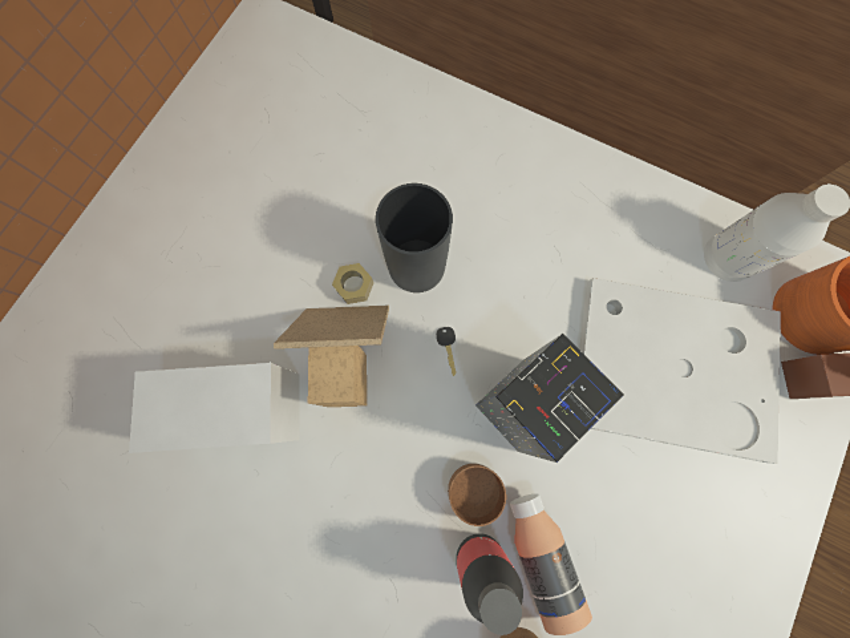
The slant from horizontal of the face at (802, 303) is 90°.
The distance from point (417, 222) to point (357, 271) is 8.5 cm.
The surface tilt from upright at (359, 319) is 29°.
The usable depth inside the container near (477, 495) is 3.2 cm.
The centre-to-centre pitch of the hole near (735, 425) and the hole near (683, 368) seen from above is 7.5 cm.
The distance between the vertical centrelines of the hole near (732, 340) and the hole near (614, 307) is 12.8 cm.
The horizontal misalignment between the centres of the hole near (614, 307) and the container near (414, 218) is 22.2 cm.
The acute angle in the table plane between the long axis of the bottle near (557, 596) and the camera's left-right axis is 72°.
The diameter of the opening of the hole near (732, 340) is 2.9 cm.
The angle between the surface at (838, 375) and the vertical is 90°.
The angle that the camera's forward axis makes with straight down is 13°.
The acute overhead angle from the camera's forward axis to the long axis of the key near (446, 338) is 10°.
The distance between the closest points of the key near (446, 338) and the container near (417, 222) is 4.6 cm.
